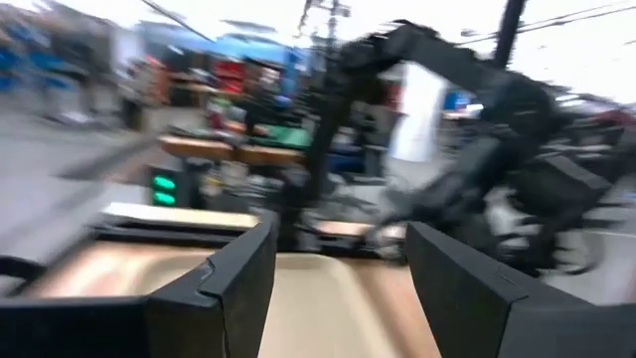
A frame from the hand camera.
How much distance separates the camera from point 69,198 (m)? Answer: 2.68
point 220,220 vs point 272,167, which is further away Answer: point 272,167
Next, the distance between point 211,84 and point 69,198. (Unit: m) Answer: 2.91
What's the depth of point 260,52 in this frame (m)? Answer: 4.98
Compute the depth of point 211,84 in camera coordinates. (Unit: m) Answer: 5.04
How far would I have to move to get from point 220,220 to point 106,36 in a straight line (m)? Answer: 5.41
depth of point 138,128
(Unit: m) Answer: 5.11
